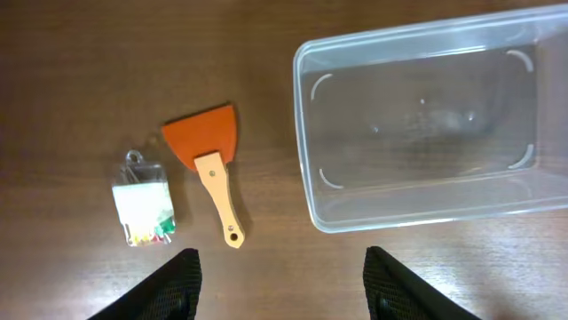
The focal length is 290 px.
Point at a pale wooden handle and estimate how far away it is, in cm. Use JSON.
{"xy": [211, 169], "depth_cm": 36.7}
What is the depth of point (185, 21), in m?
0.36
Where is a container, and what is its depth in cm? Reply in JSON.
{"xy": [430, 100], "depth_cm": 36.2}
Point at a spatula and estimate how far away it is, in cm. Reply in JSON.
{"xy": [200, 136], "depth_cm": 36.9}
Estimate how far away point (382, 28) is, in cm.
35.2
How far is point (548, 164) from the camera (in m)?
0.37
